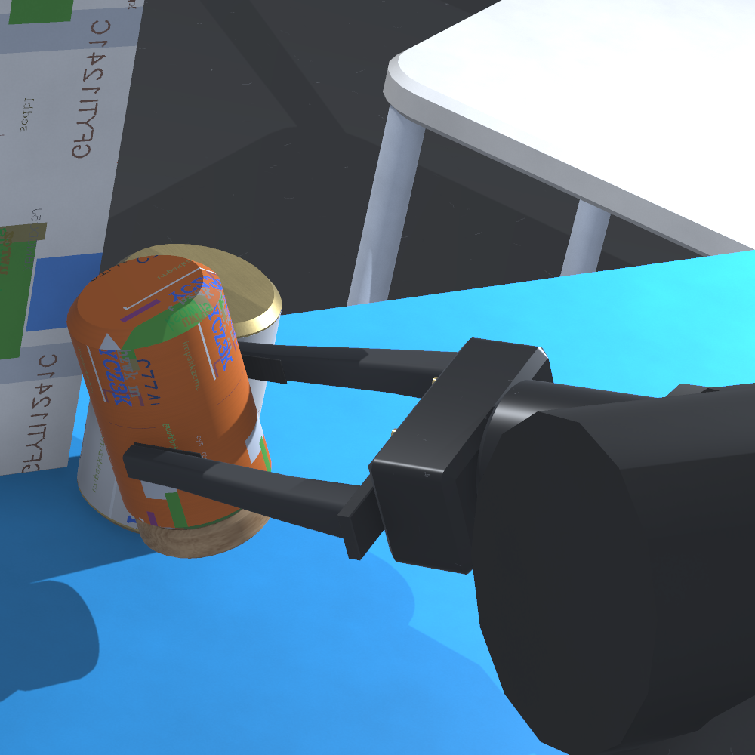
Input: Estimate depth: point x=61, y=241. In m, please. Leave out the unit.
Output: 1.29
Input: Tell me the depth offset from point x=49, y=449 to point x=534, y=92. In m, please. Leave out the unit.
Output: 0.79
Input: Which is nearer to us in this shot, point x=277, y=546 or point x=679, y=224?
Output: point x=277, y=546
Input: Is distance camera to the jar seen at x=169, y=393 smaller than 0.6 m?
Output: No.
